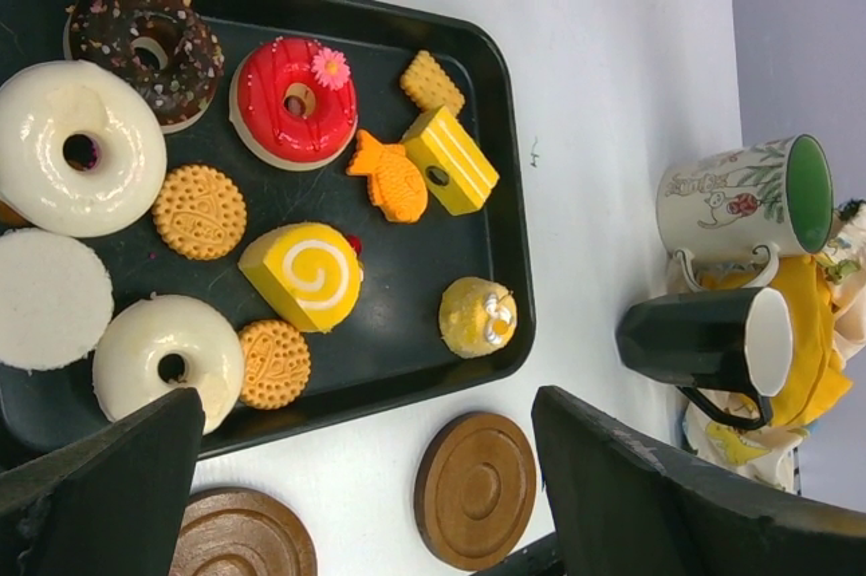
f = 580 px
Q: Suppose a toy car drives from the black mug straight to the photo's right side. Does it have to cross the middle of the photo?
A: no
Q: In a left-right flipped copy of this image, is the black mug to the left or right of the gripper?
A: left
